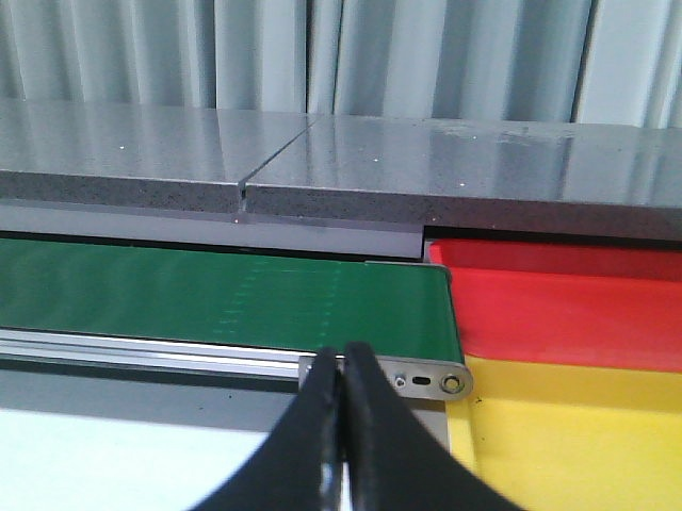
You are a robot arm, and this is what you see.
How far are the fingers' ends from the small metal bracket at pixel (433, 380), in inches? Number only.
9.4
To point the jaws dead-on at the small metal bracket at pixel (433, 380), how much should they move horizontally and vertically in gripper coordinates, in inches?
2.3 to the right / 5.2 down
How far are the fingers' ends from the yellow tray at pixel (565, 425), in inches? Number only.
13.0
